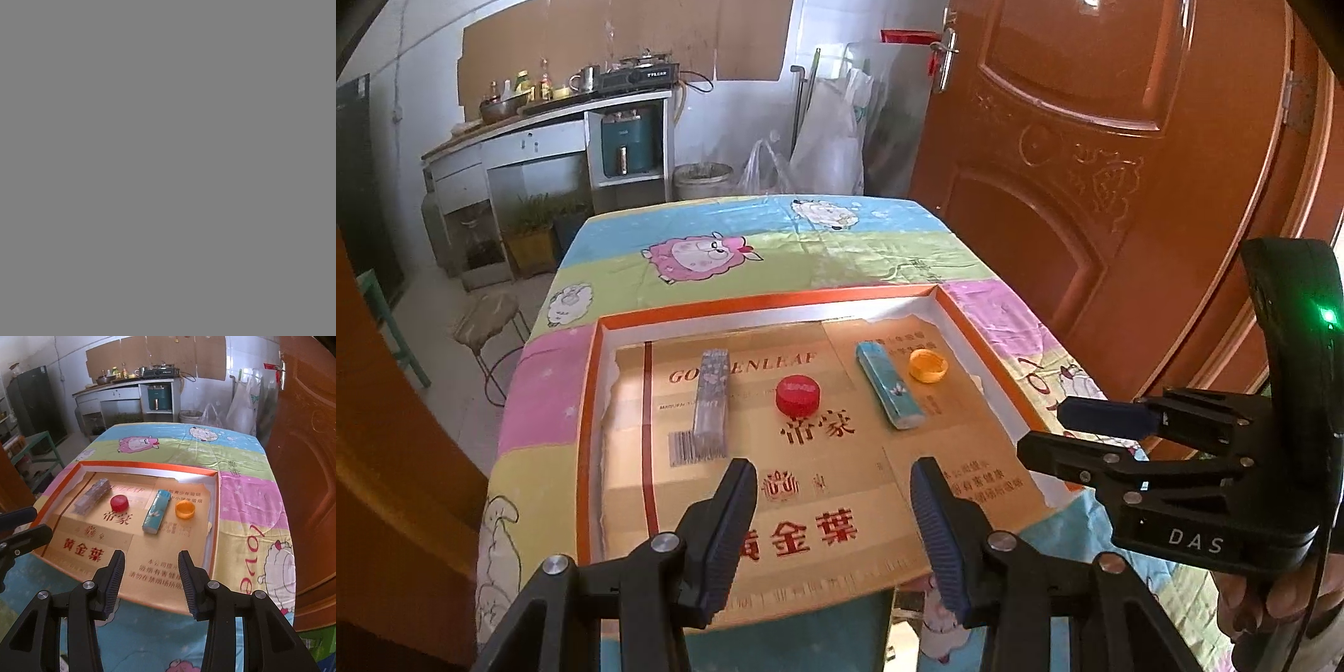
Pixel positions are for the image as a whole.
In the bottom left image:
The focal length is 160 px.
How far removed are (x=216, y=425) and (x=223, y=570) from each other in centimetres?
116.6

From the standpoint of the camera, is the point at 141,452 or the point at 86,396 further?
the point at 86,396

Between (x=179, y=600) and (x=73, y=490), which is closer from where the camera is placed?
(x=179, y=600)

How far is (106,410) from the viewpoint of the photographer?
1.567 meters

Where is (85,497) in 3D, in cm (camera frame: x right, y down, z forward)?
(-14.4, -1.3, 25.2)

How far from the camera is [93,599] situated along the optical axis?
0.065 m

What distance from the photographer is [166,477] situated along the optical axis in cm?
30.7

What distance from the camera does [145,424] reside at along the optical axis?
0.527 metres

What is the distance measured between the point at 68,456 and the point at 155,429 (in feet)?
5.812

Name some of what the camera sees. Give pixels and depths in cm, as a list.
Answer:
- cartoon-sheep cloth (254, 501): 27.0 cm

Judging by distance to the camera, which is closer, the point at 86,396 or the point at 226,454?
the point at 226,454

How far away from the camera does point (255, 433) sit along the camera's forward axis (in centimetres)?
113.2

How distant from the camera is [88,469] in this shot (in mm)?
335

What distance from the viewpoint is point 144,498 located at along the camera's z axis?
0.272 meters

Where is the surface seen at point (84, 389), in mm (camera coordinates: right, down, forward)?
(-922, -1370, 1328)

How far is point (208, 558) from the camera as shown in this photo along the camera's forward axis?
0.193 m

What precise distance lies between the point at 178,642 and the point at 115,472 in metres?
0.322

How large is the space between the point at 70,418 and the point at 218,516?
2.930 m
